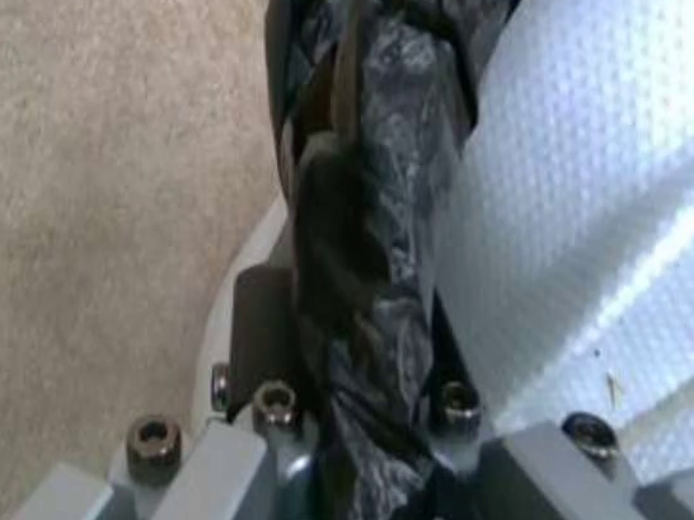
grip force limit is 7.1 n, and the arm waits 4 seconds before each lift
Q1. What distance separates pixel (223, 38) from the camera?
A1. 37.8 cm

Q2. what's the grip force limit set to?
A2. 7.1 n

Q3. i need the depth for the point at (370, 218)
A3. 9.6 cm

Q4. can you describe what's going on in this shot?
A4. a gripper with grey jaws and metal bolts is at the bottom of the view, with a shiny, crinkled black plastic-looking thing running up the middle. there's a speckled beige surface on the left and a bright, whitish textured material on the right. the picture is a bit blurry.

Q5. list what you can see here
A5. grey gripper jaws, metal bolts, a crinkled black plastic-looking item, a beige speckled surface and a white textured material.

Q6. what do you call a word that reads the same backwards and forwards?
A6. it's called a palindrome, like 'level'.

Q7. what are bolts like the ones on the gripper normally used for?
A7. fastening parts together

